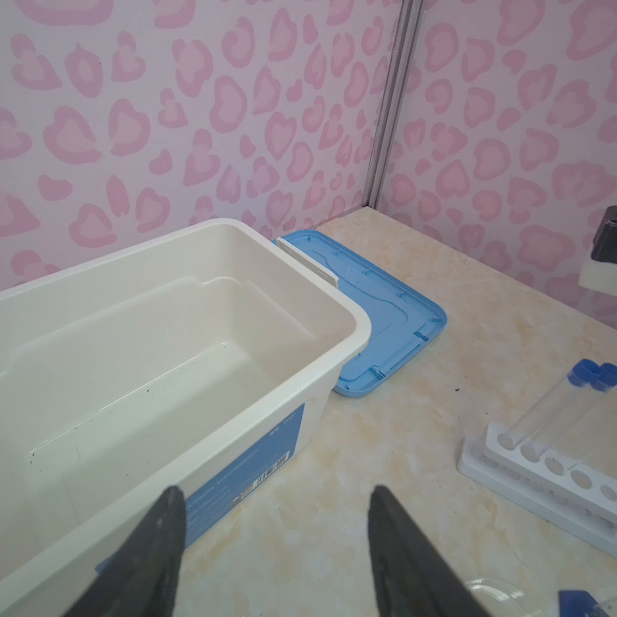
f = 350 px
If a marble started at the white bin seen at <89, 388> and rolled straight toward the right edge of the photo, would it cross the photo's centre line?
yes

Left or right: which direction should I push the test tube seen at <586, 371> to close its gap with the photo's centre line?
left

